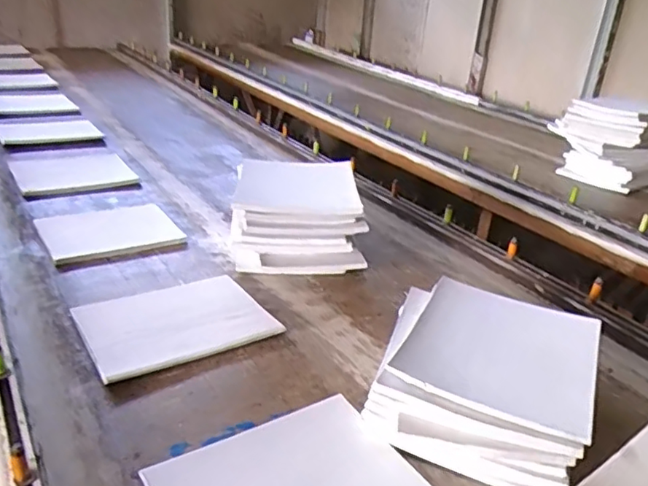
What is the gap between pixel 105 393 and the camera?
758mm

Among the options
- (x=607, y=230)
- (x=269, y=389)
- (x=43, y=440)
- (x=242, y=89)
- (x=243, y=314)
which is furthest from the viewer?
(x=242, y=89)

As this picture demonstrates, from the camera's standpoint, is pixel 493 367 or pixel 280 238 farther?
pixel 280 238

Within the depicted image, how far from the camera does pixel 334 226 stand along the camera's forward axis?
1.022 meters

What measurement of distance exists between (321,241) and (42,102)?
5.028 ft

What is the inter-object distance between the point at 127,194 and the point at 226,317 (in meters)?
0.616

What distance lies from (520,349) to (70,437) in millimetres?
564

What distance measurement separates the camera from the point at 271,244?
1.027m

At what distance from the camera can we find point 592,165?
171.3 centimetres

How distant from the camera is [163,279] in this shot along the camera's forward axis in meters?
1.049

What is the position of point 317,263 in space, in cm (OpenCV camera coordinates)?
(-1.2, 3.7, 106.6)

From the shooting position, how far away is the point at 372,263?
114.7 cm

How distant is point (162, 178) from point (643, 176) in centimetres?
134.4

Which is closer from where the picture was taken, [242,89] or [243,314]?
[243,314]

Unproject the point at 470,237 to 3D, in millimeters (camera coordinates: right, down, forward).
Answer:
(315, -12, 1241)

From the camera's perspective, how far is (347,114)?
216.8 cm

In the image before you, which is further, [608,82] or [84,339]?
[608,82]

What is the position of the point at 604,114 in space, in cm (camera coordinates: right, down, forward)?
(78.6, -36.0, 161.9)

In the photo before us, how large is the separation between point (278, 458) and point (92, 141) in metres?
1.323

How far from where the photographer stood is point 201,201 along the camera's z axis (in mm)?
1394

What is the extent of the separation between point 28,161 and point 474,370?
4.404ft

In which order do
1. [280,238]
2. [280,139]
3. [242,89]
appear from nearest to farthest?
[280,238]
[280,139]
[242,89]

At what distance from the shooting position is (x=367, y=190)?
1400mm
